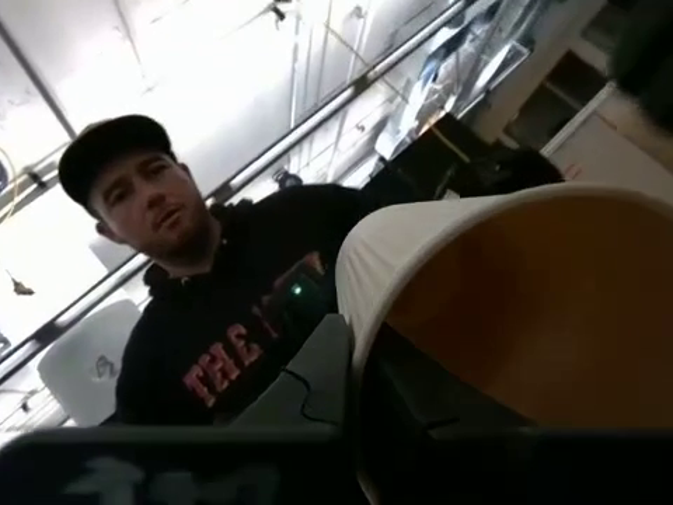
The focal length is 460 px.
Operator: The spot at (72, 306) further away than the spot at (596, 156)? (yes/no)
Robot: no
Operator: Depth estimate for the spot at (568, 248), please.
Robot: Approximately 0.13m.
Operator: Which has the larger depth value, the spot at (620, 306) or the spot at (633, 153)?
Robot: It's the spot at (633, 153).
